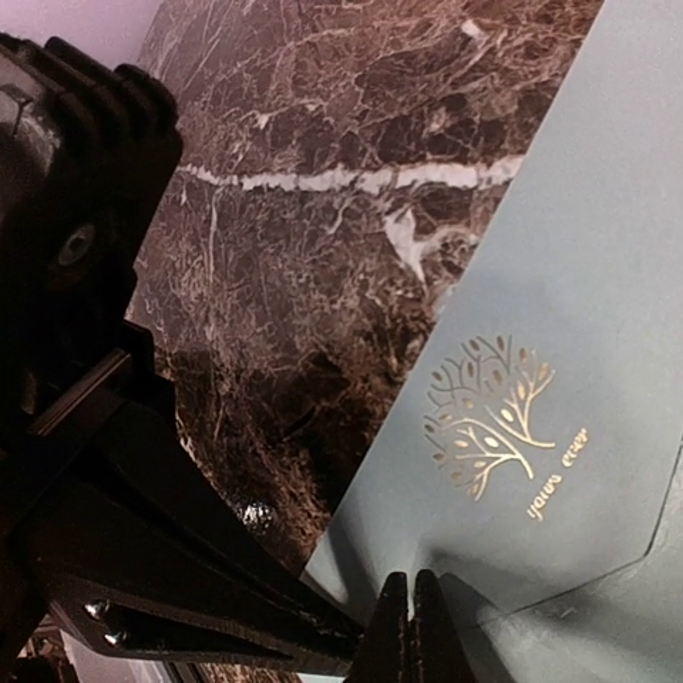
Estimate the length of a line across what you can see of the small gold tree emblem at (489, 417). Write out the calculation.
Actual span ≈ 2.7 cm
Edges: (489, 340), (489, 481)
Span in pixels = 481 − 340 = 141 px
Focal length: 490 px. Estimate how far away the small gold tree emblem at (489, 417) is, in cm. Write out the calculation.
Distance from the camera = focal length × actual span / span in pixels = 490 × 2.7 / 141 = 9.4 cm
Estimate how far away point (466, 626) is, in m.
0.088
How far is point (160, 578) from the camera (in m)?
0.080
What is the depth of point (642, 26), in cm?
7.3
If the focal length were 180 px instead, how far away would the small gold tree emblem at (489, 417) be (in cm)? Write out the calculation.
Distance from the camera = focal length × actual span / span in pixels = 180 × 2.7 / 141 = 3.4 cm
